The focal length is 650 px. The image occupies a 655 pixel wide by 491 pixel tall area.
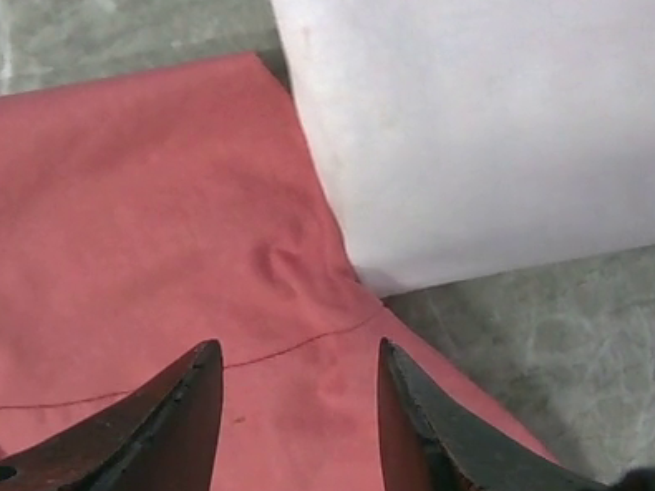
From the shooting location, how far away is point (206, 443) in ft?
0.426

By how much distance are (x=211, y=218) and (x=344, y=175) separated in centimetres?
5.8

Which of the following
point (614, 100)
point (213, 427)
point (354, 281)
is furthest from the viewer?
point (354, 281)

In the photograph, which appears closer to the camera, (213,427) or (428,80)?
(213,427)

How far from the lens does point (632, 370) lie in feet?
0.679

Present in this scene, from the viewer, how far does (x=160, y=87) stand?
0.675ft

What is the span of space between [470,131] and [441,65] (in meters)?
0.019

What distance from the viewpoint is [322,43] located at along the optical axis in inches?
6.70

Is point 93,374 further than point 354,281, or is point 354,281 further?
point 93,374

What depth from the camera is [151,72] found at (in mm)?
206

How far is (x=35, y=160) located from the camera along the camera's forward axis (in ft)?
0.718

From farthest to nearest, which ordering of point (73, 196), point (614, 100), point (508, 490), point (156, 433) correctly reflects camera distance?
point (73, 196)
point (614, 100)
point (156, 433)
point (508, 490)

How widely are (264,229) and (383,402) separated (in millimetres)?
95

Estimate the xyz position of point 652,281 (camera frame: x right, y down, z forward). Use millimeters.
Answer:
(100, 11, 201)

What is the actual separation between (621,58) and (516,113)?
0.029 metres

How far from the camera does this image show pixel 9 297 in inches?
9.09

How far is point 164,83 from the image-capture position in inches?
8.08

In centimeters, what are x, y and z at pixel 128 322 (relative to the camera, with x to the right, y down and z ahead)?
(-7.0, 2.7, 22.7)

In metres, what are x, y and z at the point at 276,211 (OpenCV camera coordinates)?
(-0.017, -0.011, 0.211)

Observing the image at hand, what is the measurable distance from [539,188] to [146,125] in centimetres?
12.2

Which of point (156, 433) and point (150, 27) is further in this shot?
point (150, 27)

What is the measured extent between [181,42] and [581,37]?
11.7 centimetres

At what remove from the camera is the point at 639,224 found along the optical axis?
174 mm
